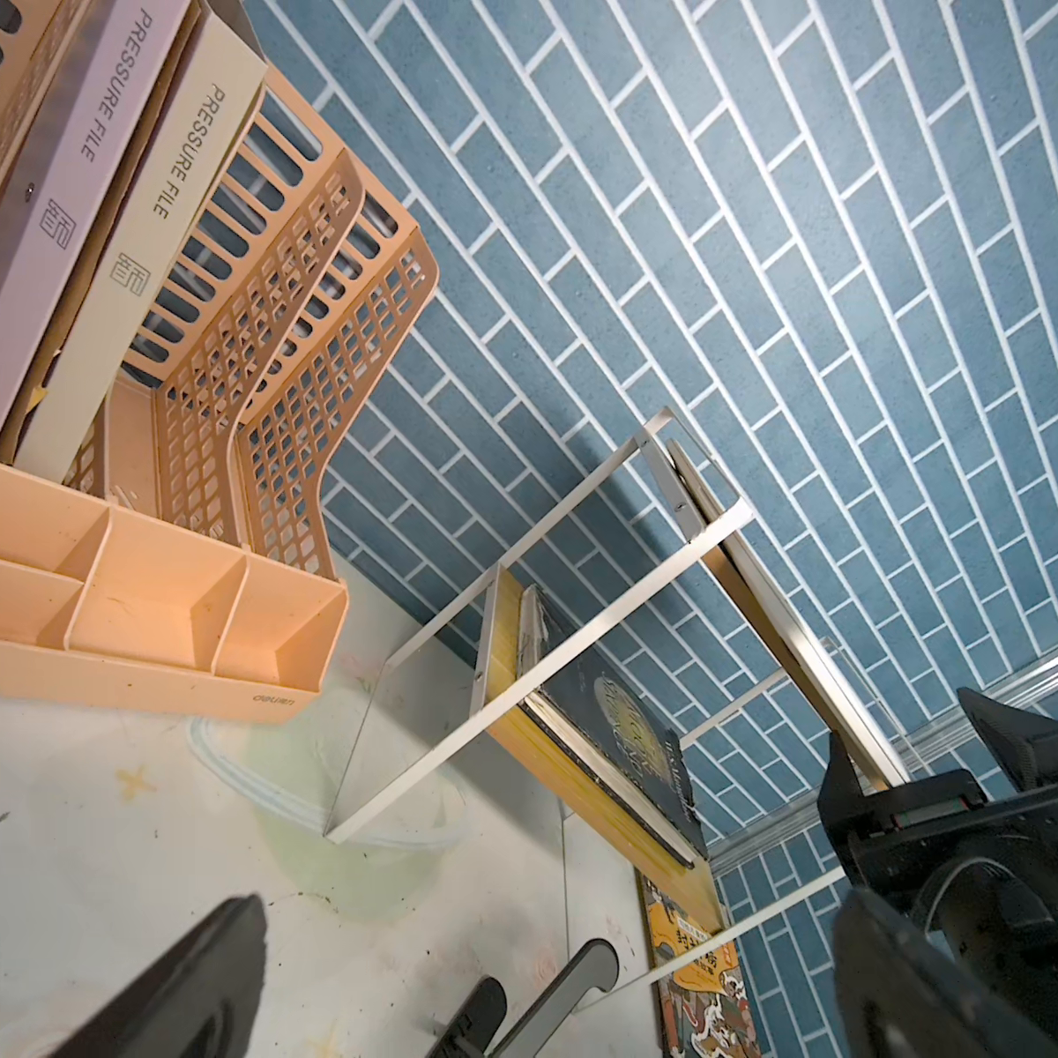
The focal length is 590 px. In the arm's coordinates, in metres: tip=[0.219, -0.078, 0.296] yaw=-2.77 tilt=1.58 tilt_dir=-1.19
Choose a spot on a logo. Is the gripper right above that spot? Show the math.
Logo: pixel (127, 273)
Going straight down, the gripper lands: left of the picture
Gap right in the picture ≈ -0.176 m (measured in the arm's xy plane; from this camera angle, the point appears right of the landing spot)
Gap up in the picture ≈ 0.220 m
Picture right, in the arm's axes = (cos(yaw), sin(yaw)) = (cos(-2.77), sin(-2.77)) = (-0.932, -0.363)
Picture up, in the arm's axes = (-sin(yaw), cos(yaw)) = (0.363, -0.932)
Move = gap right * picture right + gap up * picture up = -0.176 * (-0.932, -0.363) + 0.220 * (0.363, -0.932) = (0.244, -0.141) m
Goal = tip + move = (0.219, -0.078) + (0.244, -0.141) = (0.463, -0.219) m
Length of the move = sqrt(0.244^2 + (-0.141)^2) = 0.282 m
Lined up (within 0.02 m)? 0.282 >= 0.02, so no
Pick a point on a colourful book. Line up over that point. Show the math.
Colourful book: pixel (27, 251)
Going straight down, the gripper lands: left of the picture
Gap right in the picture ≈ -0.200 m (measured in the arm's xy plane; from this camera angle, the point appears right of the landing spot)
Gap up in the picture ≈ 0.206 m
Picture right, in the arm's axes = (cos(yaw), sin(yaw)) = (cos(-2.77), sin(-2.77)) = (-0.932, -0.363)
Picture up, in the arm's axes = (-sin(yaw), cos(yaw)) = (0.363, -0.932)
Move = gap right * picture right + gap up * picture up = -0.200 * (-0.932, -0.363) + 0.206 * (0.363, -0.932) = (0.261, -0.119) m
Goal = tip + move = (0.219, -0.078) + (0.261, -0.119) = (0.480, -0.197) m
Length of the move = sqrt(0.261^2 + (-0.119)^2) = 0.287 m
Lined up to begin with (within 0.02 m)? 0.287 >= 0.02, so no
